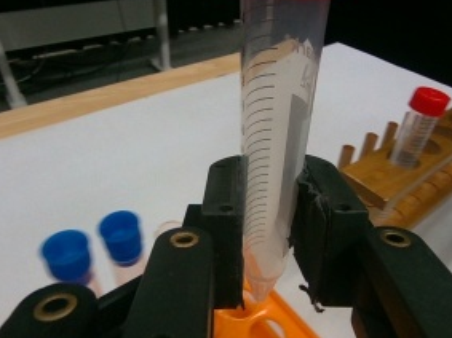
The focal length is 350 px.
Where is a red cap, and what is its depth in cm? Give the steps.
Location: (430, 99)
Edges: (413, 94), (445, 109)
Apparent span = √((445 - 413)² + (109 - 94)²) = 35 px
Real span ≈ 2.0 cm
Distance from the camera = focal length · real span / apparent span = 350 · 2.0 / 35 = 20.0 cm
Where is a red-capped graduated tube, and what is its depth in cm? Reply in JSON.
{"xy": [267, 142], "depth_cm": 7.2}
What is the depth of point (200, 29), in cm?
248.0
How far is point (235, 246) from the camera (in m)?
0.076
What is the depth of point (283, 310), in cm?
18.5
